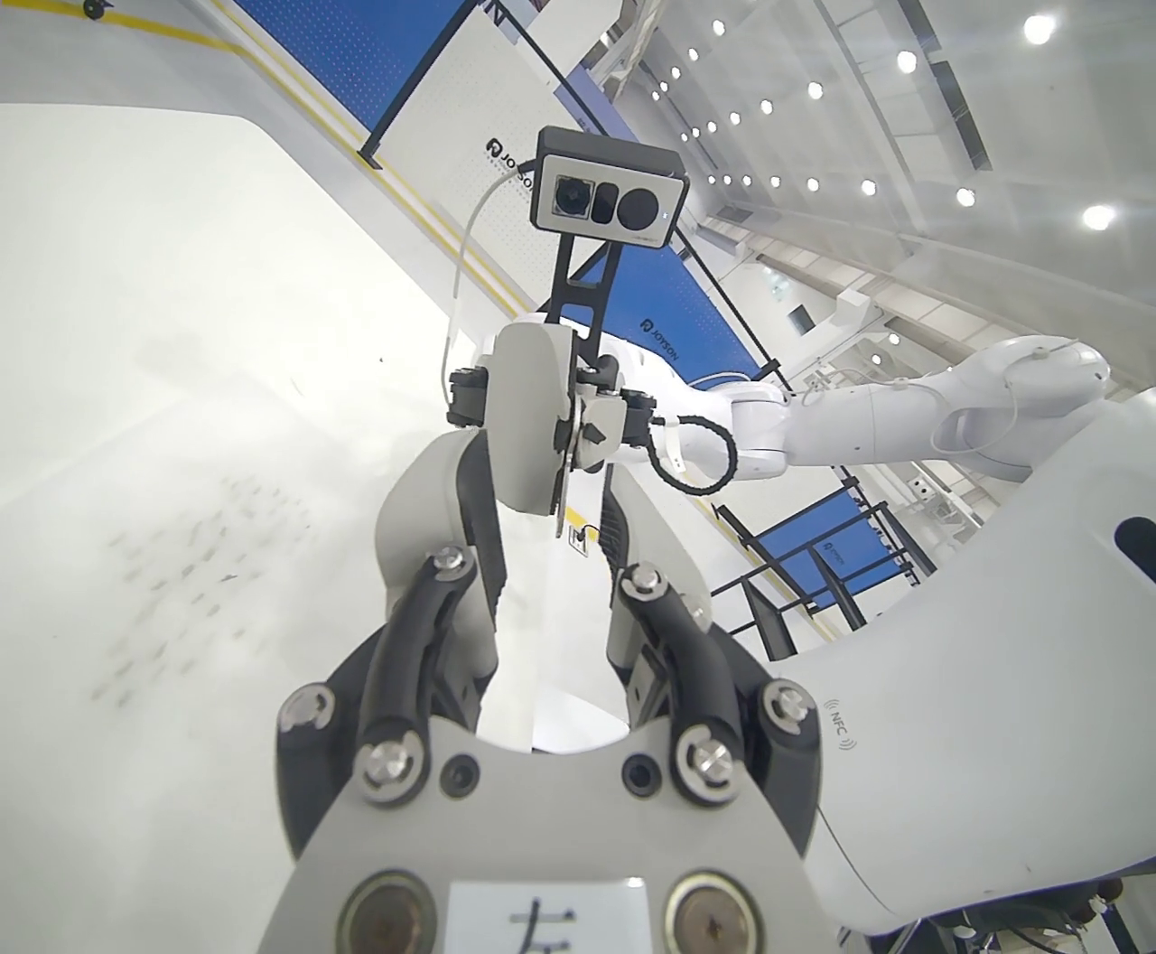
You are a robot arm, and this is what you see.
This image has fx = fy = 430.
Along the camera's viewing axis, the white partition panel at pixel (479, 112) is 102.1 inches out.
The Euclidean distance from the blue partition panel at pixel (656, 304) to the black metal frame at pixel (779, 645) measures 96.0 inches.
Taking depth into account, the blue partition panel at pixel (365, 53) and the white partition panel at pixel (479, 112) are 29.8 inches apart.
